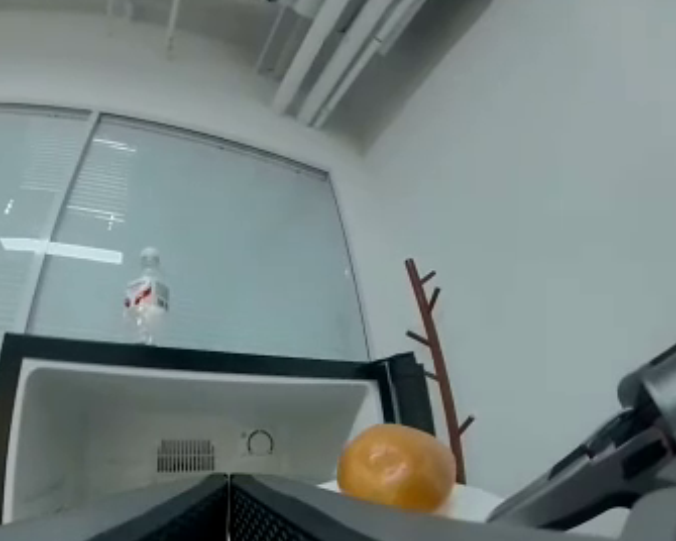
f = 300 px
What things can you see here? I can see an open fridge, a plastic bottle, a round orange object, a brown coat rack, a large window, ceiling pipes and parts of a robot.
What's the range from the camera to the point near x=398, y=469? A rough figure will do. 0.16 m
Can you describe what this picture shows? A robot's gripper is near a round orange object in front of an open fridge with a plastic bottle on top, in a white-walled room with a large window and a wooden coat rack.
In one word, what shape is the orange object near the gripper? Round
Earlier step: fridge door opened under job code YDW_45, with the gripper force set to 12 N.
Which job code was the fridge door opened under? Job code YDW_45
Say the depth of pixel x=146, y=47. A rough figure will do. 1.32 m
